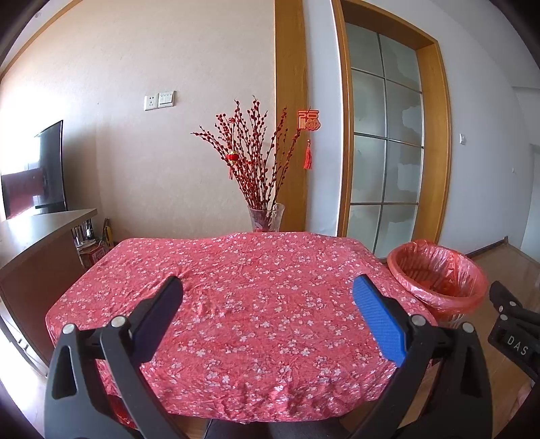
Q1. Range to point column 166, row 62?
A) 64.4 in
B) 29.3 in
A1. B

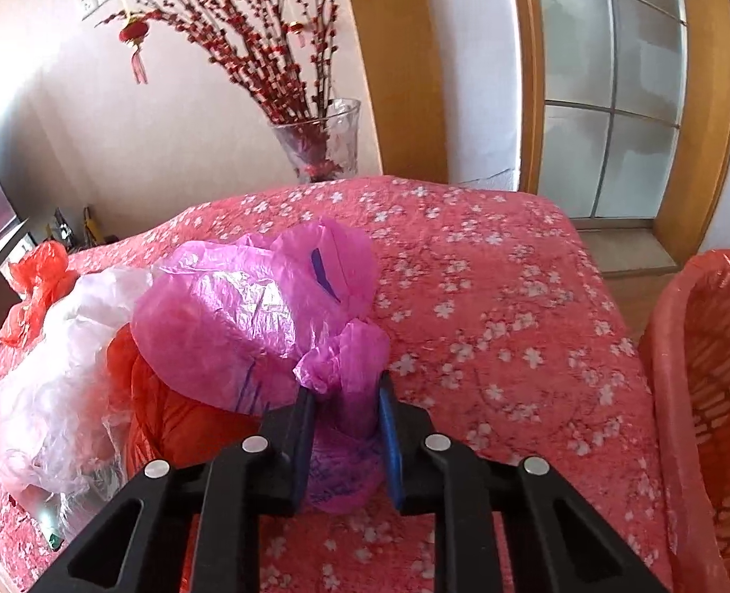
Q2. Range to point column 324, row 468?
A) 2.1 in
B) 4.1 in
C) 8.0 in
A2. B

